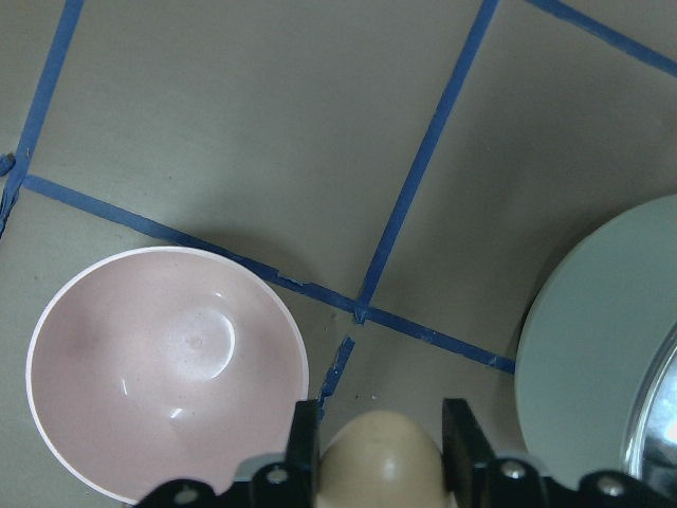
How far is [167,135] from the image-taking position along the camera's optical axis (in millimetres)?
314

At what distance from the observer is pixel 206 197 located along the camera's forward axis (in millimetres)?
322

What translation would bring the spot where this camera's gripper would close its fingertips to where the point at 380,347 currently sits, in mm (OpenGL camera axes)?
(15, -7, -187)

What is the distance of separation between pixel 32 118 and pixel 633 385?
0.369m

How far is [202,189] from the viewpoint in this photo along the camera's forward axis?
0.321 m

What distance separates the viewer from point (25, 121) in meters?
0.305

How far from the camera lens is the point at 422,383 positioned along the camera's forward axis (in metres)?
0.354

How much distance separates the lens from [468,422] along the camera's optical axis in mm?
140

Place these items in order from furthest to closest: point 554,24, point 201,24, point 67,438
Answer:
1. point 554,24
2. point 201,24
3. point 67,438

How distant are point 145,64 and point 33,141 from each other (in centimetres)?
8.6

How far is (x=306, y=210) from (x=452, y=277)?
112 millimetres

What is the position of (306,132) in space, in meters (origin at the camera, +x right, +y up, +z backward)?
(-0.023, 0.081, -0.322)

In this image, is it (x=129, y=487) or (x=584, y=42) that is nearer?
(x=129, y=487)

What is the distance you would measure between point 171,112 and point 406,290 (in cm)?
19.5

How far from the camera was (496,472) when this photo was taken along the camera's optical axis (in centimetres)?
11.3

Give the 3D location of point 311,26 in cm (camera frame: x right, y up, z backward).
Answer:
(-1.9, 14.6, -31.3)

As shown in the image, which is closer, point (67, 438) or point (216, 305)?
point (67, 438)

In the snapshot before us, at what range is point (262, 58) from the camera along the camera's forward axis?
12.33 inches

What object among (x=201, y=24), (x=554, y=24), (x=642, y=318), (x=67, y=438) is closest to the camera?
(x=642, y=318)

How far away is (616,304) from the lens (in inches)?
10.31

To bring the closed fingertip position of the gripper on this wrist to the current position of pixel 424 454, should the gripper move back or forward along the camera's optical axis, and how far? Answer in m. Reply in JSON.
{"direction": "back", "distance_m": 0.018}

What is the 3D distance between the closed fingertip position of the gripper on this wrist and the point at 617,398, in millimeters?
144

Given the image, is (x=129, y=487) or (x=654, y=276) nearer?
(x=654, y=276)

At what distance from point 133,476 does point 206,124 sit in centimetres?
21.7

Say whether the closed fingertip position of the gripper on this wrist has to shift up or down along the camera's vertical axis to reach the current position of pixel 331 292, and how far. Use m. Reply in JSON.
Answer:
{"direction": "up", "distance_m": 0.032}

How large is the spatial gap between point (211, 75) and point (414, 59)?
0.132 meters

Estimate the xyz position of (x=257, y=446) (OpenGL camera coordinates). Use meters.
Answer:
(-0.050, -0.114, -0.294)
